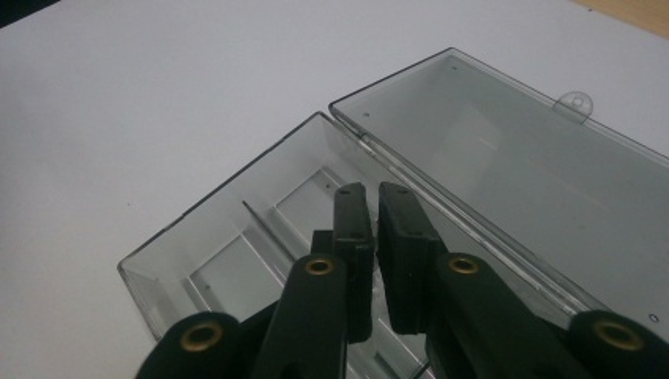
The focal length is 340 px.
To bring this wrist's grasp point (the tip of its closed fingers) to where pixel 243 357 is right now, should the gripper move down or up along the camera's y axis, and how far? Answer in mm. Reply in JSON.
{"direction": "down", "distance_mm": 21}

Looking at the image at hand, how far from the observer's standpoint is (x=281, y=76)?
0.27 metres

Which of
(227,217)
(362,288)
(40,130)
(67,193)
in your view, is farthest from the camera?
(40,130)

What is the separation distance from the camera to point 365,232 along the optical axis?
7.8cm

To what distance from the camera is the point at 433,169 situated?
21.0cm

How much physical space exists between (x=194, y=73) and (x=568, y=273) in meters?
0.29

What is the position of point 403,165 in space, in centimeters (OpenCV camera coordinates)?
(3.3, -1.1, 16.2)

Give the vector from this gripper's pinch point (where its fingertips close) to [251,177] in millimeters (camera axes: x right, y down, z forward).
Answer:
(-51, -13, 64)

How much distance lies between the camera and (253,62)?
280mm

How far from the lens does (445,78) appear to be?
9.63 inches

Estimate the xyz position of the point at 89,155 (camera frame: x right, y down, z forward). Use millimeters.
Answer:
(-181, -25, 251)

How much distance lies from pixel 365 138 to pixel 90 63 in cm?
28.2

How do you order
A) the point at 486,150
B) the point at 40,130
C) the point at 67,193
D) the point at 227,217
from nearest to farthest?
1. the point at 227,217
2. the point at 486,150
3. the point at 67,193
4. the point at 40,130

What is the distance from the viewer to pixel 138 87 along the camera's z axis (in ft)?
0.93

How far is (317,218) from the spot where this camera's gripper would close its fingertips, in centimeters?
9.2

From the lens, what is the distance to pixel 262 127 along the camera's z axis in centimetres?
24.4

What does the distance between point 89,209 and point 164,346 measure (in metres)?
0.22

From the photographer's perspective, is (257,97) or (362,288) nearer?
(362,288)

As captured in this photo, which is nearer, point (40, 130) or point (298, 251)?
point (298, 251)

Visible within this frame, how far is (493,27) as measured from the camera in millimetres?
265

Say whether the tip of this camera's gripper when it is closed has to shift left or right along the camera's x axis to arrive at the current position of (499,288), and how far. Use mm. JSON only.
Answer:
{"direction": "right", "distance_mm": 21}

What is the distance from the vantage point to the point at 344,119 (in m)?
0.18

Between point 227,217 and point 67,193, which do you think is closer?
point 227,217

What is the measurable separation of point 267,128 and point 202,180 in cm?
5.7

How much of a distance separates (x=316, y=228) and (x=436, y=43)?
175mm

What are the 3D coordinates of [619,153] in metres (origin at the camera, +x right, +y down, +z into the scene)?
(0.166, -0.021, 0.198)

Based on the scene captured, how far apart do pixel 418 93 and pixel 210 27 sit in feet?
0.66
